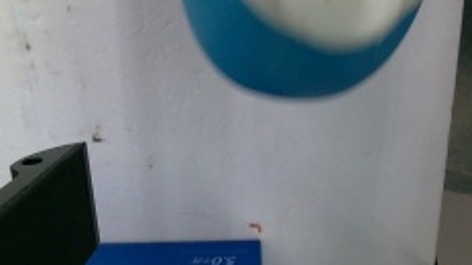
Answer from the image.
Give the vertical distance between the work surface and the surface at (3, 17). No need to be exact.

0 mm

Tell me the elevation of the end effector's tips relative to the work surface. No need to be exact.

202 mm

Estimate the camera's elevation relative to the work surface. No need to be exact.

306 mm

